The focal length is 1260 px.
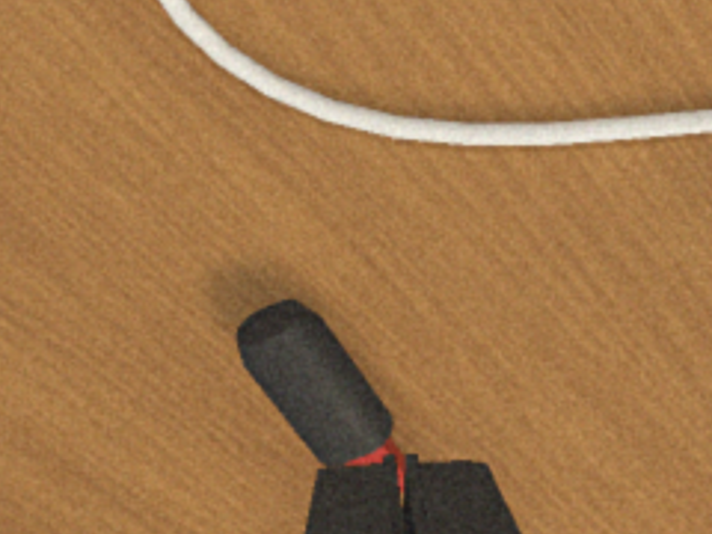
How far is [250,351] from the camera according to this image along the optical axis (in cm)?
25.0

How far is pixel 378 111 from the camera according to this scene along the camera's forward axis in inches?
9.05

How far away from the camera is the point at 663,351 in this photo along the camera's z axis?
0.269 meters

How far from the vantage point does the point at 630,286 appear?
0.258 metres

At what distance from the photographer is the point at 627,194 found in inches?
9.61

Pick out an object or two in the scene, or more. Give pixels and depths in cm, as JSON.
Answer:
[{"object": "plug", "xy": [315, 387], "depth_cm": 25.5}]

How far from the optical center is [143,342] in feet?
0.867

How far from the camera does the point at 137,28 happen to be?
0.219m

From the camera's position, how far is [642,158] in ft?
0.785
